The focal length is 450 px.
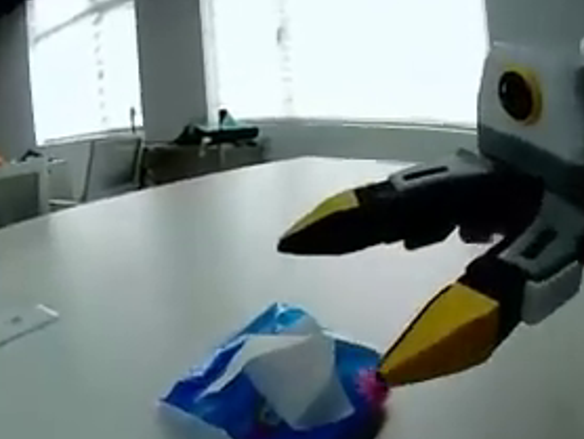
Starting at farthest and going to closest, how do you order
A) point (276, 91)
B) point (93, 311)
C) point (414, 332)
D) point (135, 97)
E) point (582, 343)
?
point (135, 97) → point (276, 91) → point (93, 311) → point (582, 343) → point (414, 332)

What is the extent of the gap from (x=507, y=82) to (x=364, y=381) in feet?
0.616

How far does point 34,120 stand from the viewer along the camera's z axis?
3.969 m

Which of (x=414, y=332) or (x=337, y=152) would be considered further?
(x=337, y=152)

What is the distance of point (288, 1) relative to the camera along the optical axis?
246.8 cm

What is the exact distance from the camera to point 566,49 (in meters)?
0.172

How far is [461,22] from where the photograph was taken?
1.942 metres

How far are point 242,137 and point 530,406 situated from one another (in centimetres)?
239.0

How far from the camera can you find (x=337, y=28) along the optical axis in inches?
91.93

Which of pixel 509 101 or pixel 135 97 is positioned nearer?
pixel 509 101

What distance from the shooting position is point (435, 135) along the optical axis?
82.58 inches

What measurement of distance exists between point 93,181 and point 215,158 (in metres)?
0.816

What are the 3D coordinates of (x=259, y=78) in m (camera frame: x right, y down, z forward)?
(-0.185, -0.886, 2.694)

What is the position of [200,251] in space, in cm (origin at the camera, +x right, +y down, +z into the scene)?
(-13.4, 4.6, 64.3)

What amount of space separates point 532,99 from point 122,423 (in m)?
0.308

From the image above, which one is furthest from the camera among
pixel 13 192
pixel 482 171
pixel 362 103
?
pixel 362 103

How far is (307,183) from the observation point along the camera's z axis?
1.232 meters

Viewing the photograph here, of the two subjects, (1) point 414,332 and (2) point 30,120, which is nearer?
(1) point 414,332

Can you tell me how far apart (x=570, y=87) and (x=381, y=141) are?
216.1 centimetres

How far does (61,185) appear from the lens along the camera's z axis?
3186mm

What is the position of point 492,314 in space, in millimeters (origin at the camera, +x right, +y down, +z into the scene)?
(73, 31, 146)

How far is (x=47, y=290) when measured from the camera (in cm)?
50.1

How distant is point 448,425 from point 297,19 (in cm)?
256.8
